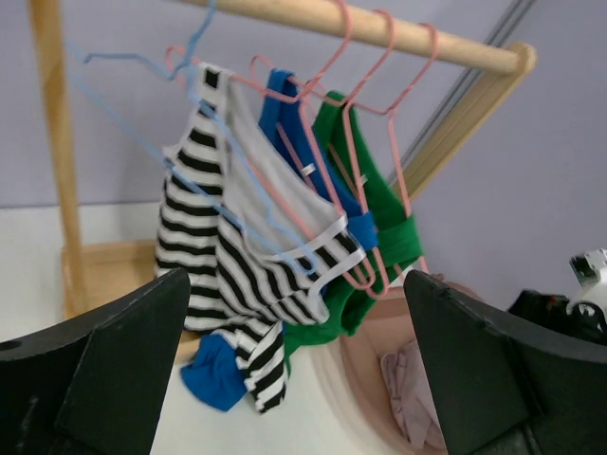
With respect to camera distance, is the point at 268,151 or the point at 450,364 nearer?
the point at 450,364

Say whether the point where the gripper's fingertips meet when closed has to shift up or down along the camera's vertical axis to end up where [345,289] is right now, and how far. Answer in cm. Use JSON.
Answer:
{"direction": "down", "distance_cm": 6.4}

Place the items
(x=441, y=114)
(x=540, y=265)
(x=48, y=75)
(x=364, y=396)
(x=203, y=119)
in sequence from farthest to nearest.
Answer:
(x=441, y=114), (x=540, y=265), (x=364, y=396), (x=203, y=119), (x=48, y=75)

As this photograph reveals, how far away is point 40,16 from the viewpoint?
0.237 metres

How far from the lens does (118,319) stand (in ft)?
0.300

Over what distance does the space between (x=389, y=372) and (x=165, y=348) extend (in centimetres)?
70.5

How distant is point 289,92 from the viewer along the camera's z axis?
0.495 meters

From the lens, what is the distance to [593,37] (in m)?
0.693

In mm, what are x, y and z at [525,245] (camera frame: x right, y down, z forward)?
(500, 32, 829)

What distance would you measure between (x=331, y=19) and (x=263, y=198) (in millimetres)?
231

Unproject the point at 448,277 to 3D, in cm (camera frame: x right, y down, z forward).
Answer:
(39.5, 12.8, 101.5)

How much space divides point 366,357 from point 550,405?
2.441 feet

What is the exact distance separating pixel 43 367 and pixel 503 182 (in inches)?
37.71

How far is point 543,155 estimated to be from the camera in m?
0.782

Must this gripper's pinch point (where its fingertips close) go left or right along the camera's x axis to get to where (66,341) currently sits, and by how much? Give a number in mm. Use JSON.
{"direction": "left", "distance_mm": 48}

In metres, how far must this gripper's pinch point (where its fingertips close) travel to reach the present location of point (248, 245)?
0.389

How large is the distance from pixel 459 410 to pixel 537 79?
2.949 ft

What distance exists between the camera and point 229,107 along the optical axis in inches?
18.01

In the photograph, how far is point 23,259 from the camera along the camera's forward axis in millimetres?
647

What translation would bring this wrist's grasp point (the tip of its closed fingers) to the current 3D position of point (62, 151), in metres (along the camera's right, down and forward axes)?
(-0.209, -0.089, 0.168)

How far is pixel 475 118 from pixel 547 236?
41.5cm

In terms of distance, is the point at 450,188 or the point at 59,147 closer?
the point at 59,147

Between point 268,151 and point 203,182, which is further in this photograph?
point 203,182

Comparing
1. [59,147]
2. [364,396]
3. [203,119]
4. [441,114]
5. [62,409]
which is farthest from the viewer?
[441,114]

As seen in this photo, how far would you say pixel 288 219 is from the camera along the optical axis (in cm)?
47.1

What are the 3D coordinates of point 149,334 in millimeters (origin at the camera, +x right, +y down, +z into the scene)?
(-46, 30, 108)

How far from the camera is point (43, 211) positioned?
28.30 inches
